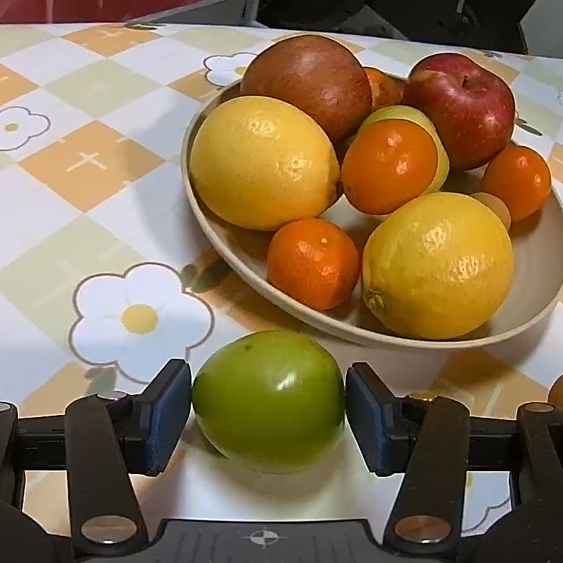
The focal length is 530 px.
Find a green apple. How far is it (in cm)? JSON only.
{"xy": [270, 393], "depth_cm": 13.6}
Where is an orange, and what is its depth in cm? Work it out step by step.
Pixel: (313, 258)
Endpoints: (271, 240), (355, 282)
Apparent span = √((355 − 271)² + (282 − 240)²) = 94 px
Real span ≈ 3.5 cm
Depth = focal length × real span / apparent span = 530 × 3.5 / 94 = 19.7 cm
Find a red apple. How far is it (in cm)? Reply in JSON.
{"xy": [463, 98], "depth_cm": 24.9}
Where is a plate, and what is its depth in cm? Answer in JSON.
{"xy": [543, 239], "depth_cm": 24.6}
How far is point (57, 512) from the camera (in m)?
0.145
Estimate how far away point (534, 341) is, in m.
0.223
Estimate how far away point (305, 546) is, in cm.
6.0
